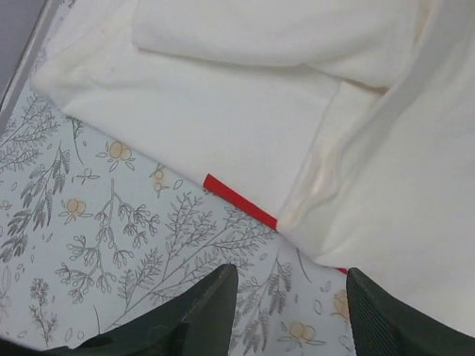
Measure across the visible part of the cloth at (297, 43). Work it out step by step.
Physical span ≈ 20.3 cm
Edges: (135, 43), (413, 43)
Apparent span = 413 − 135 = 278 px
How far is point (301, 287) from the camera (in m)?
0.249
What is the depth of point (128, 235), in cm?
27.9
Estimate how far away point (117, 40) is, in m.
0.286
